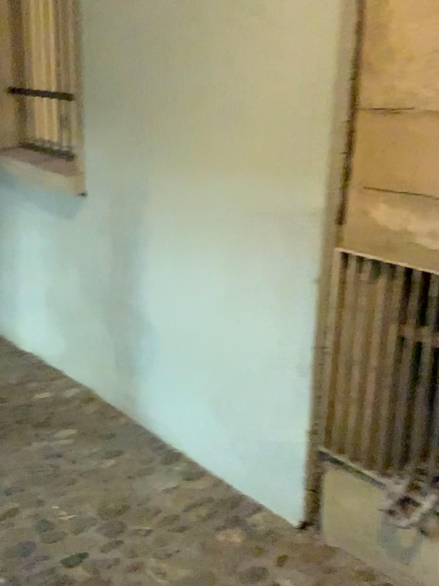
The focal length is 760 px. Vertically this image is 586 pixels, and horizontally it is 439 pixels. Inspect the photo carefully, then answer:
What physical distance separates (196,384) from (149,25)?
51.9 inches

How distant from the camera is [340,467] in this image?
2251 millimetres

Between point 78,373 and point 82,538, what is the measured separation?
56.7 inches

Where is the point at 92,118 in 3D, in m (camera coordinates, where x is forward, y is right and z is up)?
(3.29, -0.55, 0.75)

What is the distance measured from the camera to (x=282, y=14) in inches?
83.7

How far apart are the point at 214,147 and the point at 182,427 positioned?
1083 millimetres

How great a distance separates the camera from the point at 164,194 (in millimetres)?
2833

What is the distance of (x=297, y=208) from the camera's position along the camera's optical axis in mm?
2183

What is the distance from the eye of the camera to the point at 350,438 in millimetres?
2209

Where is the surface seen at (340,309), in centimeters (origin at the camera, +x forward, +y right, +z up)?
(216, 34, -5)

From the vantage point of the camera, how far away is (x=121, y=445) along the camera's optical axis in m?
3.05

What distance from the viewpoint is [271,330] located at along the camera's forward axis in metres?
2.37

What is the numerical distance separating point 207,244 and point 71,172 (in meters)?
1.24

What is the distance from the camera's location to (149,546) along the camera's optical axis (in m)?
2.33

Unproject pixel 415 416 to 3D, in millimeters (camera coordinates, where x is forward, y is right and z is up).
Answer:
(2055, 522, -330)

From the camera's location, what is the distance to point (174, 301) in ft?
9.37

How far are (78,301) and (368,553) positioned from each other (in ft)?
6.52
